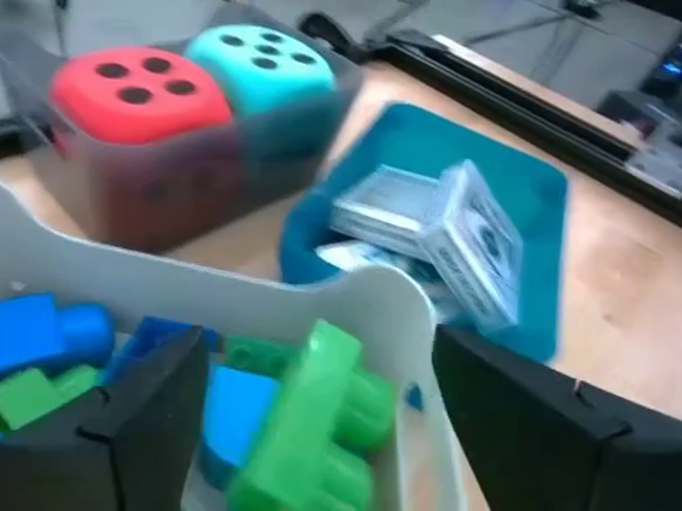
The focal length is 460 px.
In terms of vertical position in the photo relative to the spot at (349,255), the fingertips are further down.
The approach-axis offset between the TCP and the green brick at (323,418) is 2.6 centimetres.
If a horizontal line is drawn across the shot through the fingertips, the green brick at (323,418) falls below it.
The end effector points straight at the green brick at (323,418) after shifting 0.5 centimetres right and 4.3 centimetres down.
